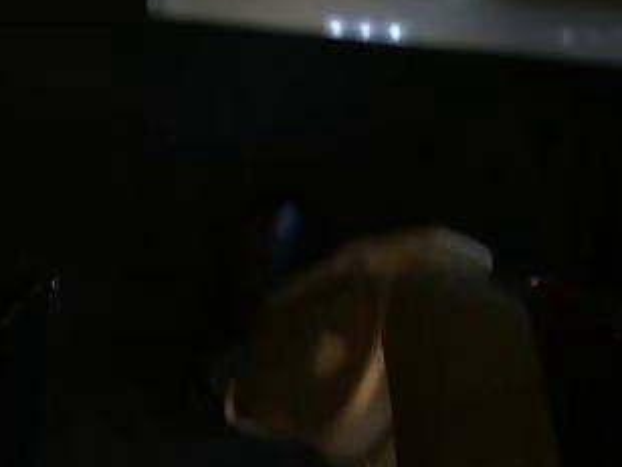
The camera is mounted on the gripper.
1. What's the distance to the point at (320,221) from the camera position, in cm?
Around 67.5 centimetres.
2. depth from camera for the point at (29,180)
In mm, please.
The depth is 633 millimetres.
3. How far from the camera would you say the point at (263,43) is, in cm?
Estimated at 65.3 centimetres.
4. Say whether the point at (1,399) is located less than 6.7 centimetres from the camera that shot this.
Nope.
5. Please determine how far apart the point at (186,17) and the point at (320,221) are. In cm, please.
That's roughly 19.6 centimetres.
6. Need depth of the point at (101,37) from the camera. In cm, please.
It's roughly 63.3 centimetres from the lens.
